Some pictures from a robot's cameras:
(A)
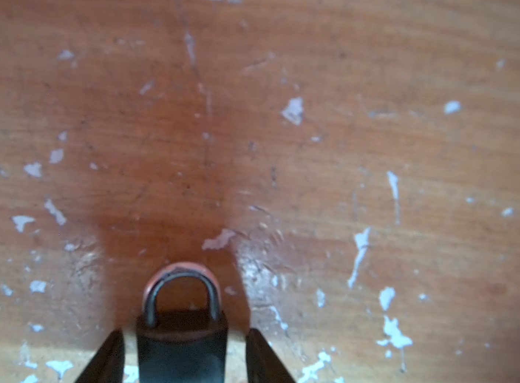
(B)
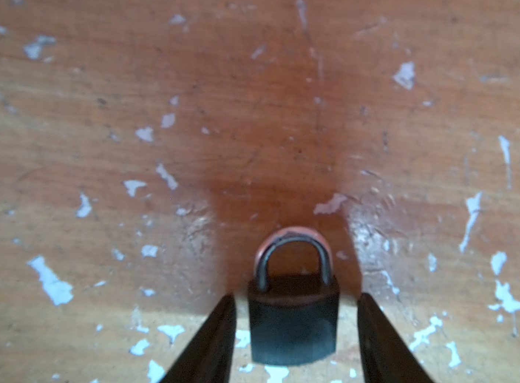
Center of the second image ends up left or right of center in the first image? left
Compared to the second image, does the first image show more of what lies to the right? yes
